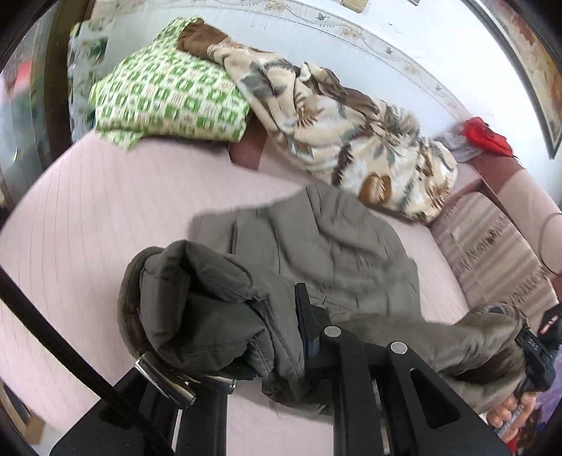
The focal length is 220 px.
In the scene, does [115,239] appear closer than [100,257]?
No

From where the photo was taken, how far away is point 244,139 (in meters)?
0.59

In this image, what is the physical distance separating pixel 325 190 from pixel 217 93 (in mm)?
350

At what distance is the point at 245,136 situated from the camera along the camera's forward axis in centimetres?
58.1

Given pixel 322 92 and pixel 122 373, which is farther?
pixel 322 92

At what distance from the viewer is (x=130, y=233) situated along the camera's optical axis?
331 mm

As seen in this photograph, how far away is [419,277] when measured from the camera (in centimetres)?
54.3

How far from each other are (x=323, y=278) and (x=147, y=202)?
1.239ft

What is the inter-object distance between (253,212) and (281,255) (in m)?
0.10

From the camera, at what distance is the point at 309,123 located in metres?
0.57

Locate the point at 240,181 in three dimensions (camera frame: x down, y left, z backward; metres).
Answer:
(-0.143, 0.108, -0.564)

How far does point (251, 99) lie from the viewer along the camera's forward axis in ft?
1.54

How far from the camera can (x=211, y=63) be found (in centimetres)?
44.0

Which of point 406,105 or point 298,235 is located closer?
point 298,235

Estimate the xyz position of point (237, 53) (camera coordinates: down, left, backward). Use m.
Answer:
(-0.484, 0.112, -0.419)

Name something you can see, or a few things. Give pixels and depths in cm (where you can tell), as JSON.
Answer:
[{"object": "green-checked pillow", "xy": [168, 94], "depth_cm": 40.6}, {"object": "red cloth", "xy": [484, 137]}, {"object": "grey-green padded jacket", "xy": [337, 245], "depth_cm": 35.6}, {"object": "striped cushion", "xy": [498, 253]}, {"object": "leaf-print blanket", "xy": [351, 140], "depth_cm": 59.8}, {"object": "pink quilted bed", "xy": [87, 218]}]

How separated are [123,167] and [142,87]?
8.97 inches

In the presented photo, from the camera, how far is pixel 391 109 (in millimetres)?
645
